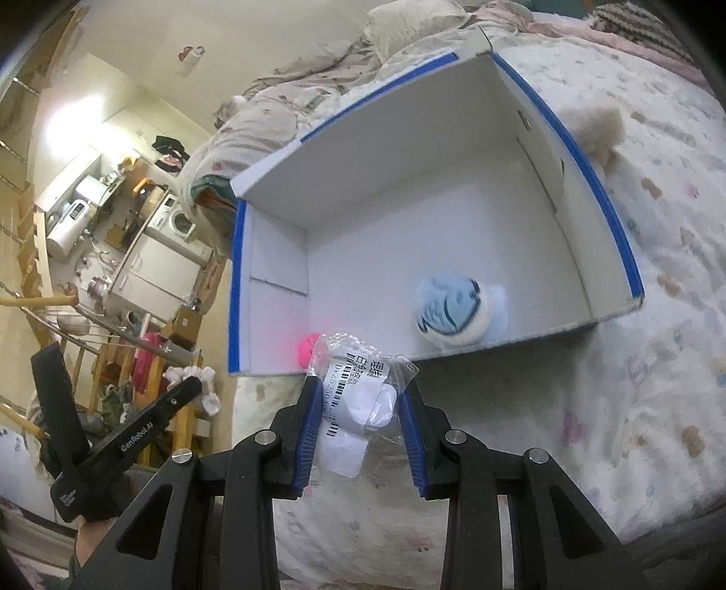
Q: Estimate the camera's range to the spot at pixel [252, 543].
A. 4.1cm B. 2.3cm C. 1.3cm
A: A.
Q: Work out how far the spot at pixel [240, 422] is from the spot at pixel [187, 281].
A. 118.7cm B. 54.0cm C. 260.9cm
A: C.
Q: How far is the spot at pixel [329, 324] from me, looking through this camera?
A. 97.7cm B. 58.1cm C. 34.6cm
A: C.
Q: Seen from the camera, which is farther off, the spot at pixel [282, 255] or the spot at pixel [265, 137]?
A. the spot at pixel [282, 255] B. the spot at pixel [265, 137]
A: B.
